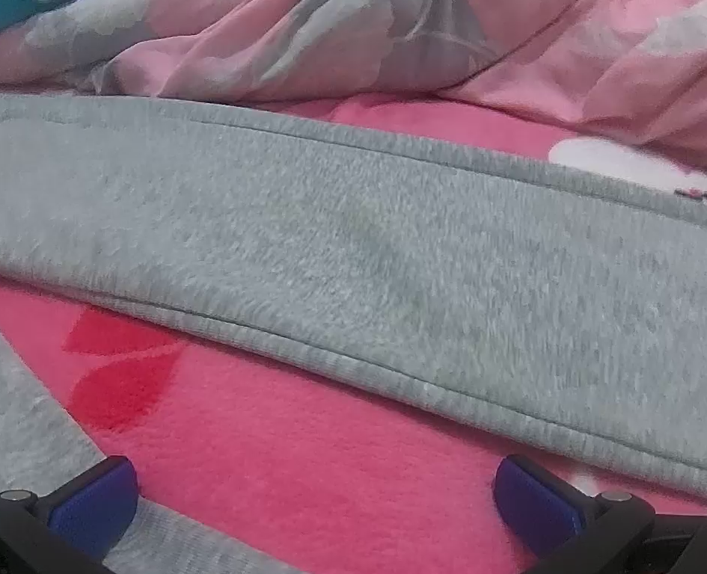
[request] How far off is the spot at 137,511 from whoever took this picture, in inches? Roughly is fine. Don't use digits.
[reply] five inches
[request] Find which of the spot at 551,16 and the spot at 237,400 lies farther from the camera.
[reply] the spot at 551,16
[request] What is the depth value of the spot at 313,416, in inches? Roughly is fine. Don't use digits.
[reply] six inches
[request] i need the depth for the spot at 430,209
Use inches. Roughly is fine. Don't use digits.
[reply] eleven inches
